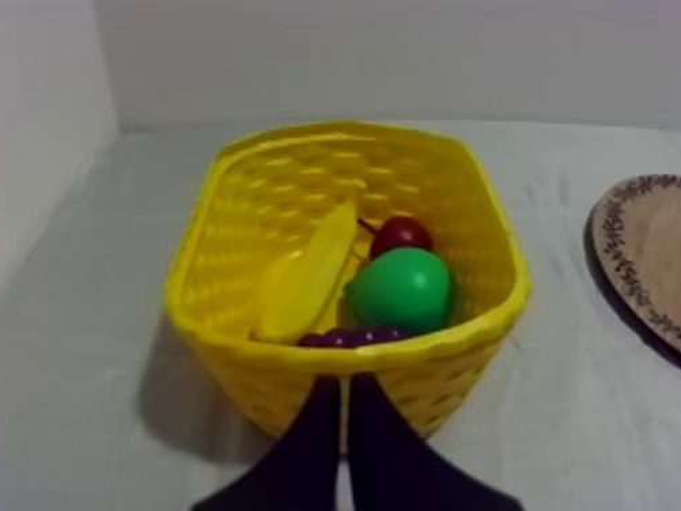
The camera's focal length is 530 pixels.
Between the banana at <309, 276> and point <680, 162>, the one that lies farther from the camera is point <680, 162>.
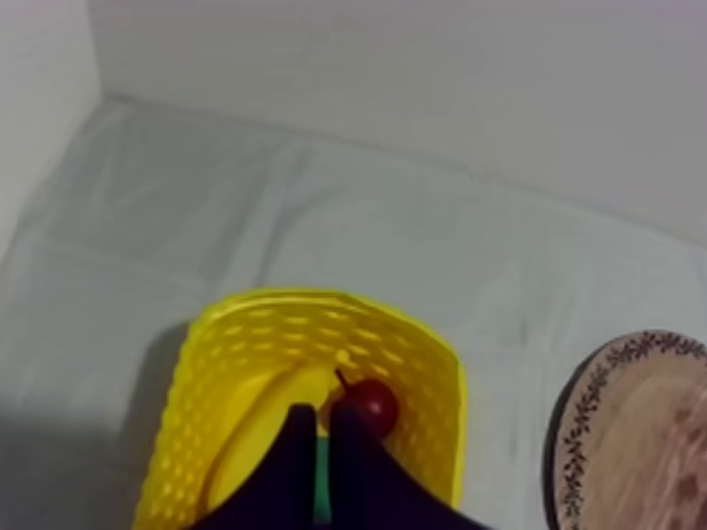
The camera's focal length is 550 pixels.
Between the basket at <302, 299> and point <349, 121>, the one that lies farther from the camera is point <349, 121>.
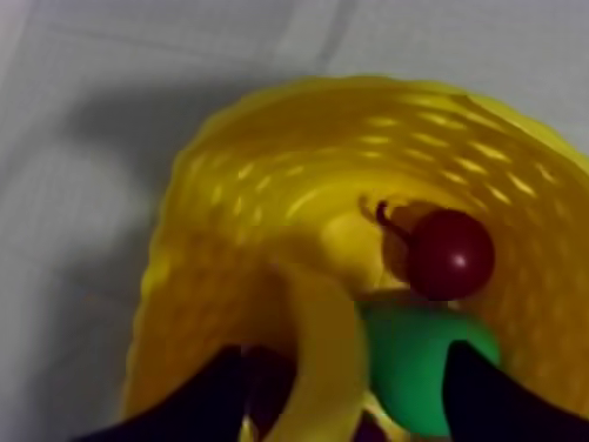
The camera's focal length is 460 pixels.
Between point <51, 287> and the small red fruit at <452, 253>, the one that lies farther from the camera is point <51, 287>.
